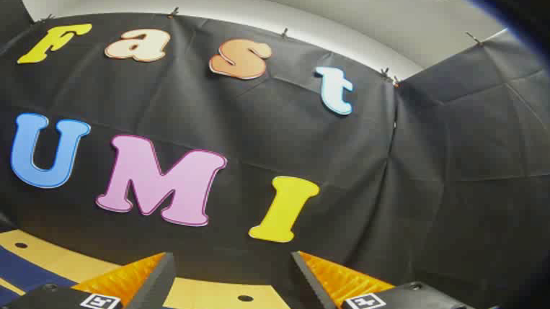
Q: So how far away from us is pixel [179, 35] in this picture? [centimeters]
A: About 73.9 cm
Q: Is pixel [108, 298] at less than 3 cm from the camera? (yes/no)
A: No
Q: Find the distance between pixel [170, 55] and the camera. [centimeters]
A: About 71.0 cm
